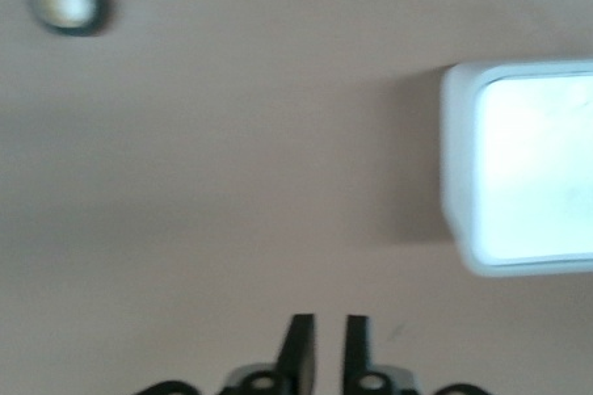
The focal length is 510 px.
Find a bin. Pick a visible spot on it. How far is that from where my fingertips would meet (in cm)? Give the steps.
Where the fingertips would meet: pixel (327, 368), depth ≈ 16.4 cm
Bin: pixel (572, 168), depth ≈ 33.7 cm
Ahead = object depth - fingertip depth = 33.7 - 16.4 = 17.3 cm
Right of the fingertips ≈ 15.2 cm
Down from the fingertips ≈ -6.7 cm
Distance = sqrt(ahead^2 + right^2 + down^2) = sqrt(17.3^2 + 15.2^2 + (-6.7)^2) = 24.0 cm
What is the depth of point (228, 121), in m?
0.449
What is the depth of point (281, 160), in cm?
45.9
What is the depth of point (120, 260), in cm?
48.4
